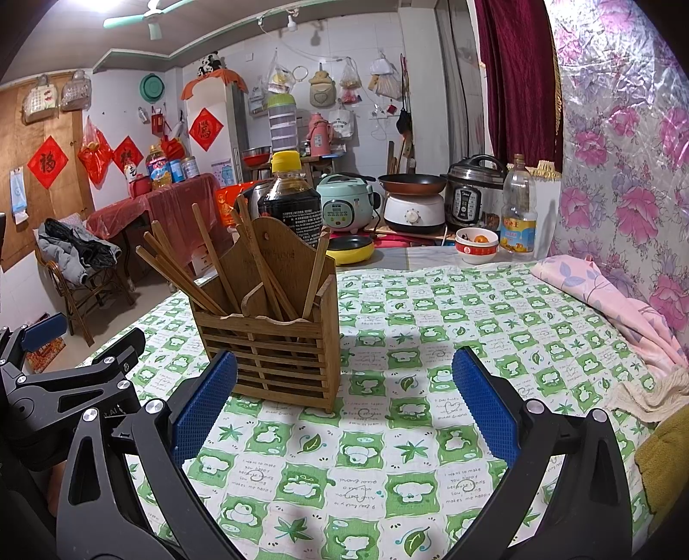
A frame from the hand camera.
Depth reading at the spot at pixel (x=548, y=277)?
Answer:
approx. 459 mm
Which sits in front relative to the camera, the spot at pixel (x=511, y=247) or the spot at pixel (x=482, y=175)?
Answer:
the spot at pixel (x=511, y=247)
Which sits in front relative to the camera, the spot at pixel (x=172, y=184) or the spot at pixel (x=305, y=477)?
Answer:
the spot at pixel (x=305, y=477)
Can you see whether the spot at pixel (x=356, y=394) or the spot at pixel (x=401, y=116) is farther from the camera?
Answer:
the spot at pixel (x=401, y=116)
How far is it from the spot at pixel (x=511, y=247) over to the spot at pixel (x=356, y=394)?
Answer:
approx. 602 mm
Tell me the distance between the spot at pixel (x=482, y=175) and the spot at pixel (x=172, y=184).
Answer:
approx. 1879 mm
